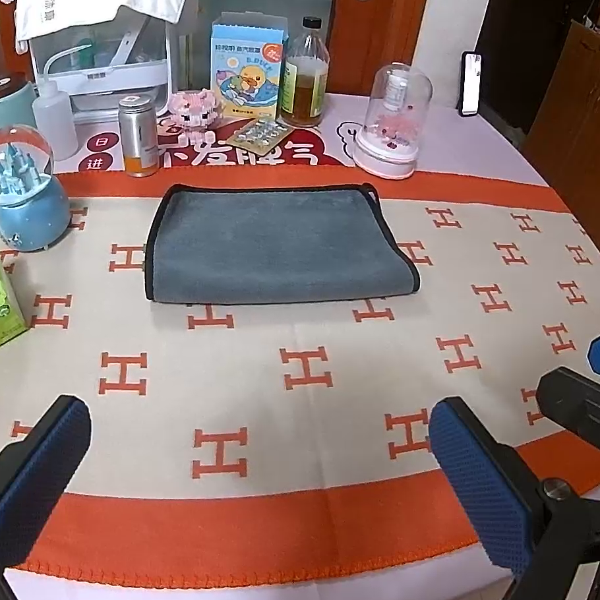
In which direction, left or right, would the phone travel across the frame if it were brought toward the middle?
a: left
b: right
a
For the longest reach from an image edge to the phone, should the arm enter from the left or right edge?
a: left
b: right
a
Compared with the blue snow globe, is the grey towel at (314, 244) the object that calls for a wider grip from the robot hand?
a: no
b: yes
b
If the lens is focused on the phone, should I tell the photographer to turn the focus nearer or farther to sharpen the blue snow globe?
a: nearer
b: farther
a
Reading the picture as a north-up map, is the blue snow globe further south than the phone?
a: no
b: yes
b
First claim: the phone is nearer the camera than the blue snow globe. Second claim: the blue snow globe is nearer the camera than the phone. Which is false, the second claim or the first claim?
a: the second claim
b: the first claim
b
